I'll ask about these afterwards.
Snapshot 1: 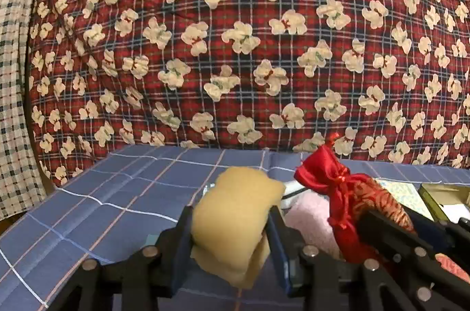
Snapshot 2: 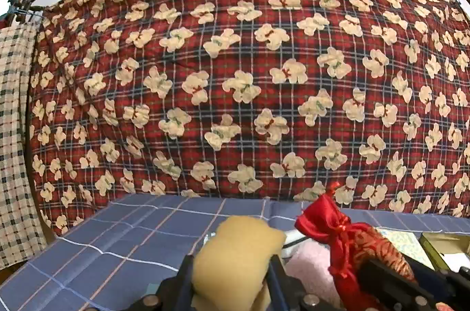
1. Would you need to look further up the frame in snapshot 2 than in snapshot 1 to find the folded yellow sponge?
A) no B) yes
A) no
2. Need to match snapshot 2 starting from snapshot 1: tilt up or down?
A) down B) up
B) up
